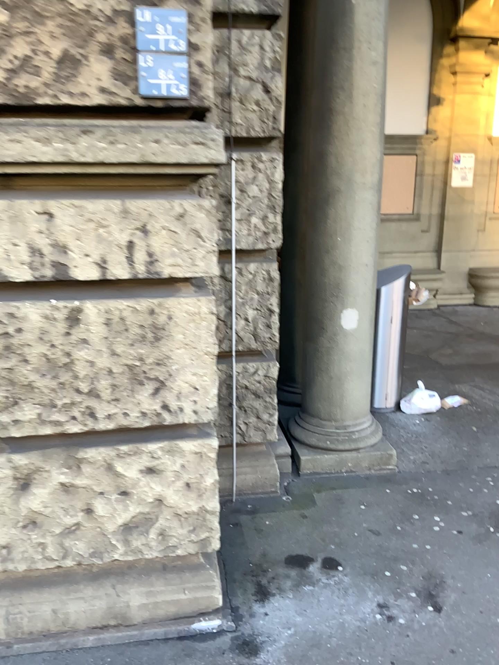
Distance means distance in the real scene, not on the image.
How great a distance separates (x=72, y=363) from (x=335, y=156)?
1796 millimetres

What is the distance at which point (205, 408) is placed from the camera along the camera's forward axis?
1.89 meters

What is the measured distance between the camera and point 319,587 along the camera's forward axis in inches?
88.1

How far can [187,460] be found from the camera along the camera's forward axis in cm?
192

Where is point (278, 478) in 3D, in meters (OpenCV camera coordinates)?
(0.16, 0.85, 3.04)

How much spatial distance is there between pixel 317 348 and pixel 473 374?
89.8 inches

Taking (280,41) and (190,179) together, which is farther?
(280,41)

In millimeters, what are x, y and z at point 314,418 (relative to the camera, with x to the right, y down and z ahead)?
(397, 560, 3309)

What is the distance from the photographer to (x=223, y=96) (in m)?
1.73

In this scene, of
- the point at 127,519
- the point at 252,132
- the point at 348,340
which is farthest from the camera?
the point at 348,340

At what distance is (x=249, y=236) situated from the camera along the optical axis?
2.62 m

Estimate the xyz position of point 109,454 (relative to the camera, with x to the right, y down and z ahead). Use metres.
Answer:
(-0.47, 0.44, 1.88)

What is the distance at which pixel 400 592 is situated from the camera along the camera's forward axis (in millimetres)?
2217

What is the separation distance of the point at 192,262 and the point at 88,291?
13.4 inches

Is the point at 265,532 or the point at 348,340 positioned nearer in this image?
the point at 265,532

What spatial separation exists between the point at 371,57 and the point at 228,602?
2.64 meters

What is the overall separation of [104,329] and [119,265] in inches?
8.6

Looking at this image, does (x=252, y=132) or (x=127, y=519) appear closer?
(x=127, y=519)

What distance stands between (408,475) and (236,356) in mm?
1251

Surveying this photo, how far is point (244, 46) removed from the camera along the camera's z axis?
2.35 m

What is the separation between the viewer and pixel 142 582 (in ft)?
6.66

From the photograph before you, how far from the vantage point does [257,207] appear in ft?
8.54

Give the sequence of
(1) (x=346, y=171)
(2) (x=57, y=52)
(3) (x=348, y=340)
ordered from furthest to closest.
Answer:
1. (3) (x=348, y=340)
2. (1) (x=346, y=171)
3. (2) (x=57, y=52)
